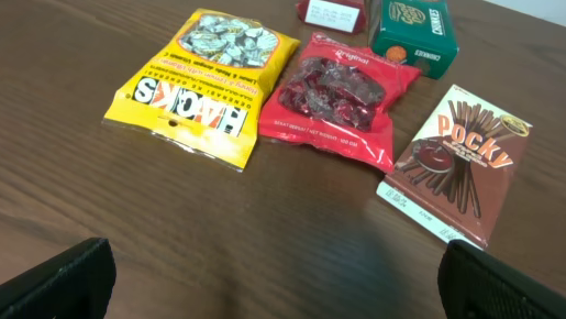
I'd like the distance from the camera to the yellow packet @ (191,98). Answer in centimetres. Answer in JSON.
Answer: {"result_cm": 27.1}
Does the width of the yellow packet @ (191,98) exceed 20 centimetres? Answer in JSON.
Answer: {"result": false}
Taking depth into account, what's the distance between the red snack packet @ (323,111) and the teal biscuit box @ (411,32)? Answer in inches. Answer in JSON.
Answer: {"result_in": 5.7}
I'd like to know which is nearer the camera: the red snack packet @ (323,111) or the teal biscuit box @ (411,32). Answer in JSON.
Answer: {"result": "red snack packet"}
